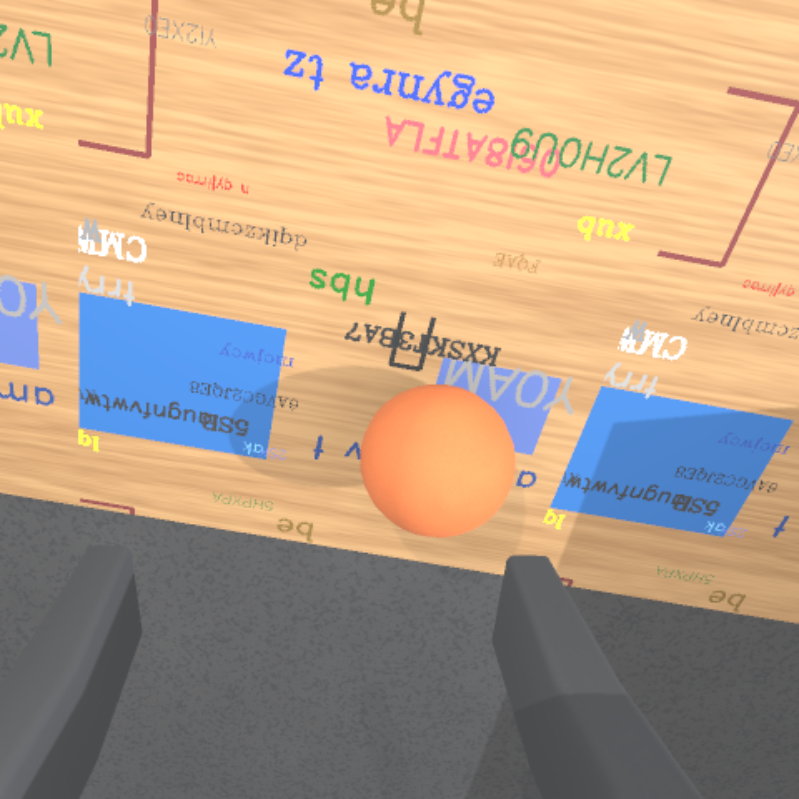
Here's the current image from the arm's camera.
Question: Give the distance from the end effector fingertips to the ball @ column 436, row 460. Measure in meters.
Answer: approximately 0.102 m

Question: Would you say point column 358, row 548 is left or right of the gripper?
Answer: right

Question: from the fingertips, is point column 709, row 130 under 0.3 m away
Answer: yes

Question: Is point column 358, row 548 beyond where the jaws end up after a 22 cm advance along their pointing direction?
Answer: no

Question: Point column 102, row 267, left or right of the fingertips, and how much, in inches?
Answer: left: 3.3 in

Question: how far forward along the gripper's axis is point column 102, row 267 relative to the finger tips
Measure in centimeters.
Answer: approximately 14.6 cm

